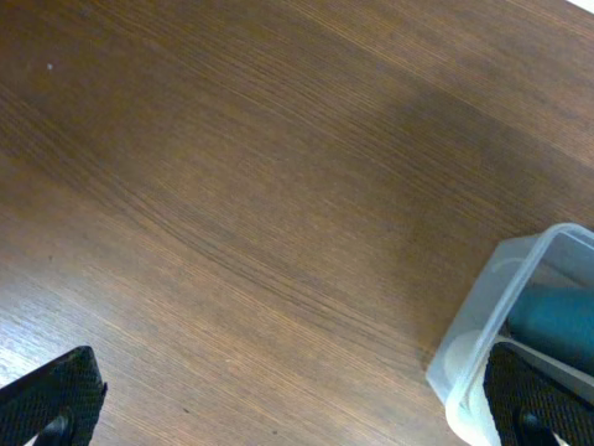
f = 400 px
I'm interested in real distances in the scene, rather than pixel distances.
distance from point (264, 366) to point (482, 288)? Tell me briefly.
The distance separating point (264, 366) and point (482, 288) is roughly 224 mm.
How far away from the viewer does point (212, 252) sit? Tell me briefly.
From the lens, point (212, 252) is about 410 mm away.
Would point (482, 288) be more than 840 mm from the camera in this shot? Reply YES or NO.
NO
Is the gap between the camera and point (154, 22) smaller than 600 mm? Reply YES or NO.
YES
Give me the depth of point (264, 366). Tell me briefly.
The depth at point (264, 366) is 401 mm.
